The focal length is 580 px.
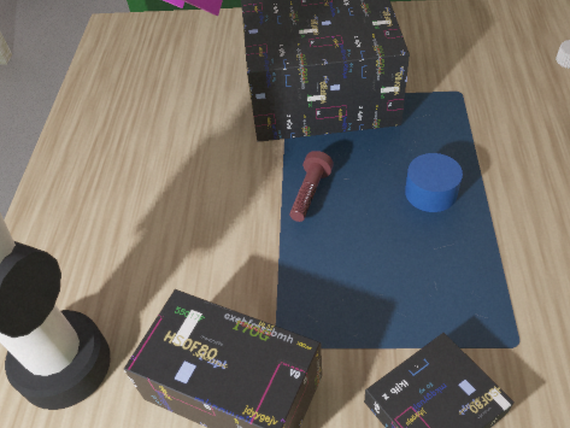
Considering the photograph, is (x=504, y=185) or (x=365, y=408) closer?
(x=365, y=408)

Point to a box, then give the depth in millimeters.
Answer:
(323, 56), 605 millimeters

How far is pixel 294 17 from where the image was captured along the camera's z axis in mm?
652

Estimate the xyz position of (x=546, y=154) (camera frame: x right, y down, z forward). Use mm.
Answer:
(279, -63, 628)

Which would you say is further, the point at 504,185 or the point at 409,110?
the point at 409,110

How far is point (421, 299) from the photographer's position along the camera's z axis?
0.53 meters

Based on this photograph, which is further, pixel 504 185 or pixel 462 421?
pixel 504 185

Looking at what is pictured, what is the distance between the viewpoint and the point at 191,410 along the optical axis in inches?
17.48

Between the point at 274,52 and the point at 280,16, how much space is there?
0.07m

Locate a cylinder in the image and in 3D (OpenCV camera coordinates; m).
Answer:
[433,182], at (0.145, -0.030, 0.573)

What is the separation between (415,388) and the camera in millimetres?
444

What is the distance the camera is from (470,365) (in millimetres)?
453

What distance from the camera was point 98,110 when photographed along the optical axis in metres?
0.73

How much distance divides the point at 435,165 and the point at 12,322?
1.333 ft

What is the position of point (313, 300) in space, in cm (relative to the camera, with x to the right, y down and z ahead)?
(2.7, 8.0, 53.2)

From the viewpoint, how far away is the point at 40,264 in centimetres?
39.3

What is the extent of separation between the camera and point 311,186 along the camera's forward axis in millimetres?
593

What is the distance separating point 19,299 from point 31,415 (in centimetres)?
15.4

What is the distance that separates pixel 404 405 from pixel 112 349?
25.8 centimetres
